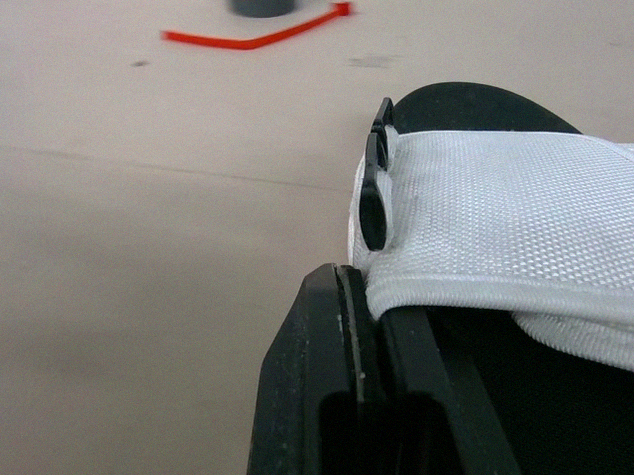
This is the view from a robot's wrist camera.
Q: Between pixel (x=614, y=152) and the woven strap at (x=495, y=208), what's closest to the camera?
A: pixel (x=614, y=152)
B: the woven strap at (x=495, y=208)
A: B
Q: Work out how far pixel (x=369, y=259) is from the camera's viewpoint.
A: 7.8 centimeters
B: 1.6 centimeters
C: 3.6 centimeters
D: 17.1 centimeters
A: A
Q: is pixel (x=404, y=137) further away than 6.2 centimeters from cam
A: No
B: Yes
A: B
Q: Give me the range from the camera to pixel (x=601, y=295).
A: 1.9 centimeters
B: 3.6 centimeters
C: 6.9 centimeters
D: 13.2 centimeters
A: C
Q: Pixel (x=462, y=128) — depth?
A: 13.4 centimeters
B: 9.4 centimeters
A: A
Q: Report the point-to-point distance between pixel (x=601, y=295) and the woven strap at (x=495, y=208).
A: 2.7 centimeters
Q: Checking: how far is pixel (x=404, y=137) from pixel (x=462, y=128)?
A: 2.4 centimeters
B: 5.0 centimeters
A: A
